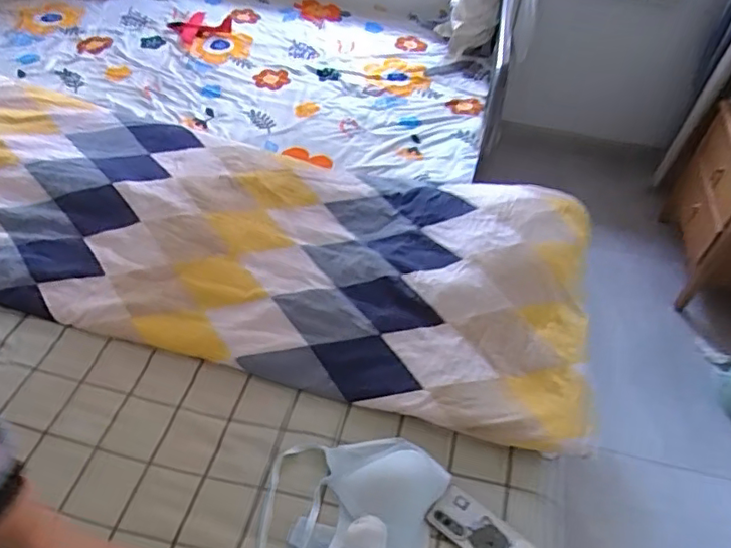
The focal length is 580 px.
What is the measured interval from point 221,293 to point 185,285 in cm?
7.8

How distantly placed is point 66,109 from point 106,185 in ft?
1.061

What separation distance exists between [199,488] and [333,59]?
1.398 m

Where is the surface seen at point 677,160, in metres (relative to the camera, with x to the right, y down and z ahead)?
(1.132, -0.412, 2.107)

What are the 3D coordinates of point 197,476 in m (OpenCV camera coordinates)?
(-0.278, 0.335, 0.949)

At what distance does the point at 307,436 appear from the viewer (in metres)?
0.982

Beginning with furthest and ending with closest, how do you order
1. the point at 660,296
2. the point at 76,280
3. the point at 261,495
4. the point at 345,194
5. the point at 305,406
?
the point at 660,296
the point at 345,194
the point at 76,280
the point at 305,406
the point at 261,495

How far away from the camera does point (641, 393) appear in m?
1.709

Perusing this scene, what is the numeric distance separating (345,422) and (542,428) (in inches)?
13.07

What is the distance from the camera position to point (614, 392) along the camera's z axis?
1.724 m

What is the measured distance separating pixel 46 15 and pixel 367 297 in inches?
63.46

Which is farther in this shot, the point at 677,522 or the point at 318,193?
the point at 677,522

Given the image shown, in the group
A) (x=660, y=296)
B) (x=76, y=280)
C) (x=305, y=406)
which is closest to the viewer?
(x=305, y=406)

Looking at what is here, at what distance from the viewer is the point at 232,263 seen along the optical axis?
1164mm

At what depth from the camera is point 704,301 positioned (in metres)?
1.766

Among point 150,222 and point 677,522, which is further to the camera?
point 677,522

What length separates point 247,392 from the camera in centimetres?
103.4

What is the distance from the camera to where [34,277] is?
115.3 centimetres

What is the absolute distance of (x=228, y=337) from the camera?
3.456 feet

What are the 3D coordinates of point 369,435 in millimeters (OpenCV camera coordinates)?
(7, 276, 978)

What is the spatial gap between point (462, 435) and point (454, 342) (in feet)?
0.545

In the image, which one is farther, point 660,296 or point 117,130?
point 660,296

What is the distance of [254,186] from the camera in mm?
1287
